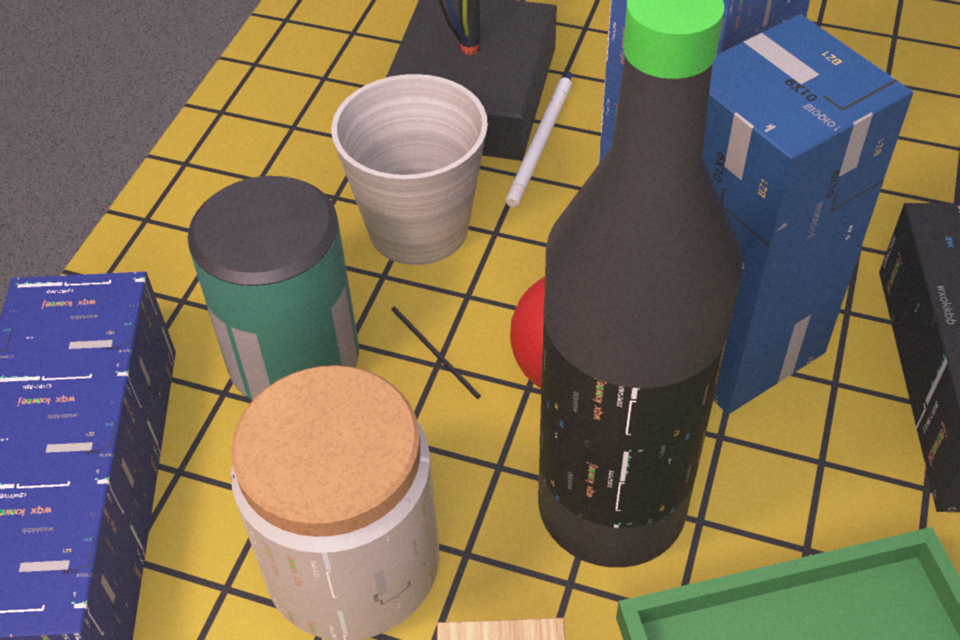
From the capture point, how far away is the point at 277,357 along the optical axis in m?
0.599

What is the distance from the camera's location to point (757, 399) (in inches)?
25.02

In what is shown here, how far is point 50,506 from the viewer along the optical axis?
20.55 inches

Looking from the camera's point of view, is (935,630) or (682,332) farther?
(935,630)

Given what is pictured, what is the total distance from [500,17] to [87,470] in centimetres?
42.1

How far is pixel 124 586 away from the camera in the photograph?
546 mm

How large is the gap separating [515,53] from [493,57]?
0.015 metres

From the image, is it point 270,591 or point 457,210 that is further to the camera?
point 457,210

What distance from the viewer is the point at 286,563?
19.52 inches

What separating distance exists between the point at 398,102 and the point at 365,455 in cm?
27.7

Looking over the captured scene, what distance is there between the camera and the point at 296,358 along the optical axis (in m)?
0.602

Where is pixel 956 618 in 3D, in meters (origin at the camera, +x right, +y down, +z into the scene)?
(0.221, 0.139, 0.544)

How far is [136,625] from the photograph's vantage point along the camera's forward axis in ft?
1.839

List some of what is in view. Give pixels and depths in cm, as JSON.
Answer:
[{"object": "can", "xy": [274, 280], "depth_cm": 55.6}]

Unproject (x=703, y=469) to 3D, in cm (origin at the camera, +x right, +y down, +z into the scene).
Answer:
(11.6, 7.8, 60.8)

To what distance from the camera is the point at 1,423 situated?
551mm

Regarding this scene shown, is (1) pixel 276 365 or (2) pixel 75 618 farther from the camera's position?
(1) pixel 276 365

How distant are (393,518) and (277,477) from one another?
0.051m
